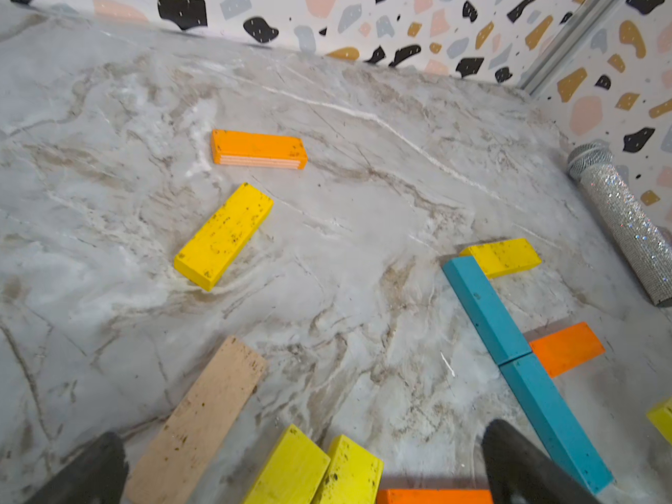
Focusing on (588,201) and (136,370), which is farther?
(588,201)

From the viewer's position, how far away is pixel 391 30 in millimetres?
527

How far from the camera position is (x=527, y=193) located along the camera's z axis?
1.571 feet

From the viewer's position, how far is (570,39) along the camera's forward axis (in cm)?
66.7

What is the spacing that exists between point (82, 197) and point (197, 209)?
7.8 cm

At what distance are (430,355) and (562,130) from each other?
2.078 feet

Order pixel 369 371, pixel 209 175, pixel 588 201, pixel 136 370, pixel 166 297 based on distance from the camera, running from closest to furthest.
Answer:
pixel 136 370
pixel 166 297
pixel 369 371
pixel 209 175
pixel 588 201

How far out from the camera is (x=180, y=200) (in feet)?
0.83

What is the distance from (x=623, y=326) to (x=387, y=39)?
45.4cm

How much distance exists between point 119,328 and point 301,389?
0.12 metres

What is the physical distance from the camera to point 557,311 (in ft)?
1.22

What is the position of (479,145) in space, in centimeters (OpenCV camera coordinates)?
(19.0, -13.5, 50.0)

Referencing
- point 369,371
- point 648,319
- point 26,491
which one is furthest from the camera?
point 648,319

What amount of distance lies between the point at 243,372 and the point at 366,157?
0.26 m

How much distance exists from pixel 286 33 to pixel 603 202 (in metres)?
0.47

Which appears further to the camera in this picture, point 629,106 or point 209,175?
point 629,106

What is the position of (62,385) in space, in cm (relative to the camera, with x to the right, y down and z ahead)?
(-14.6, 6.6, 16.4)

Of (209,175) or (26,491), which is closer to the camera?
(26,491)

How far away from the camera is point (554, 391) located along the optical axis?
0.29m

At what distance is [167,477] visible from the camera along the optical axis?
0.510ft

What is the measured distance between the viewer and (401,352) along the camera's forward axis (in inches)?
10.52

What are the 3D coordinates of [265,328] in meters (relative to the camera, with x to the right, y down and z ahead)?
(-0.049, 0.049, 0.230)

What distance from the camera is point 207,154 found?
0.955 ft
